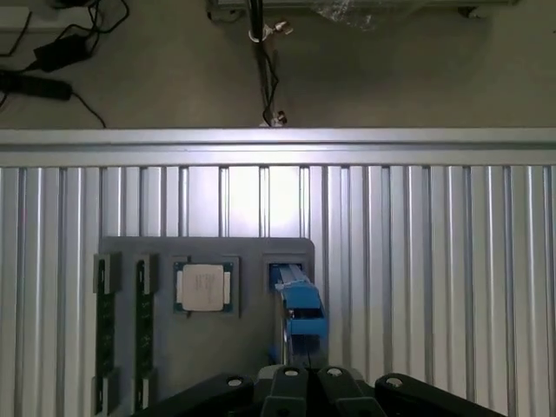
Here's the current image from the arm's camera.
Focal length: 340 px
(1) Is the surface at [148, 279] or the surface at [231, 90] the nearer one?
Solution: The surface at [148, 279].
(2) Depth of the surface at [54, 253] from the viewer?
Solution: Around 33.1 centimeters.
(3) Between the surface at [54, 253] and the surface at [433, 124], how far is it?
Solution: Around 118.4 centimeters.
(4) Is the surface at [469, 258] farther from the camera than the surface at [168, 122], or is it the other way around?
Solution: The surface at [168, 122].
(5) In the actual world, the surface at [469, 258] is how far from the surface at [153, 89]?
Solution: Around 116.3 centimeters.
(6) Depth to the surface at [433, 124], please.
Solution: Around 117.3 centimeters.
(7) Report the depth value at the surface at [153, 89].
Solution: Around 119.2 centimeters.
